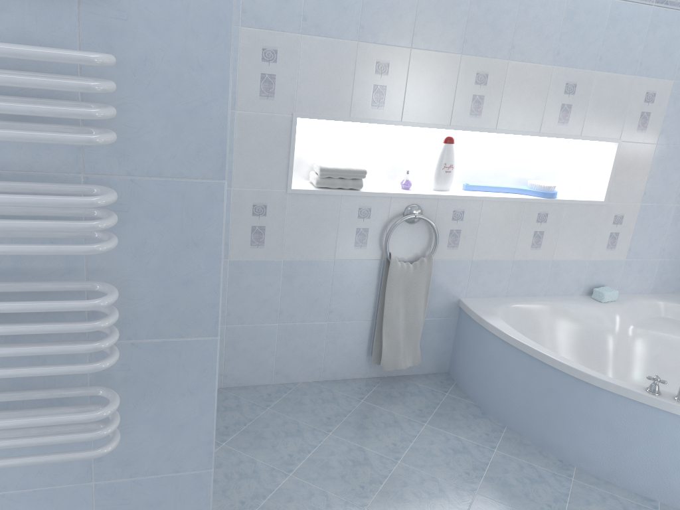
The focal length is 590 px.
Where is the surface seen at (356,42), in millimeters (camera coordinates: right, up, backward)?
(73, 916, -2542)

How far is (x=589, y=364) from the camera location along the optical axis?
3.23 m

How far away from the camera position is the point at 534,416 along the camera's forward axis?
2.70 metres

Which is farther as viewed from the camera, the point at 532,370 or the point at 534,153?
the point at 534,153

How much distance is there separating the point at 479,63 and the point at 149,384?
2182 millimetres

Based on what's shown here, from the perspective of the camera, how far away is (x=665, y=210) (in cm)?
338

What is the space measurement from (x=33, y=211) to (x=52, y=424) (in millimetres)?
375

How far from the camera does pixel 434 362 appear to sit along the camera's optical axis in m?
3.24

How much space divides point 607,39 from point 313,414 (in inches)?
91.2

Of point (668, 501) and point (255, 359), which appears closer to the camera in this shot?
point (668, 501)

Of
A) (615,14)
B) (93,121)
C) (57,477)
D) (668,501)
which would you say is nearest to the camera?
(93,121)

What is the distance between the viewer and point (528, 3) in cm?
272

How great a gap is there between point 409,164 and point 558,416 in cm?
139

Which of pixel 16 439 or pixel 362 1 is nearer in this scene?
pixel 16 439

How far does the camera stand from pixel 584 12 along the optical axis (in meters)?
2.82

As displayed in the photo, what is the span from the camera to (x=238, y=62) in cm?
243

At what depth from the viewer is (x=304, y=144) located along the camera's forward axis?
2.82 metres

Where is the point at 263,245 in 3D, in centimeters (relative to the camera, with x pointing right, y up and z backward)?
(-35, 4, -272)

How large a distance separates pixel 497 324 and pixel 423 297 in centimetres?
38

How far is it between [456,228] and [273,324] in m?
1.04

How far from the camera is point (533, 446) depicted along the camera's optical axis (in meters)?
2.70

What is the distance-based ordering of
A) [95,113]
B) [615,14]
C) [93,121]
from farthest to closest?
[615,14], [93,121], [95,113]

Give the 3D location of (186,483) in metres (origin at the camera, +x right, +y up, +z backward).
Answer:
(-0.35, -0.52, -1.33)
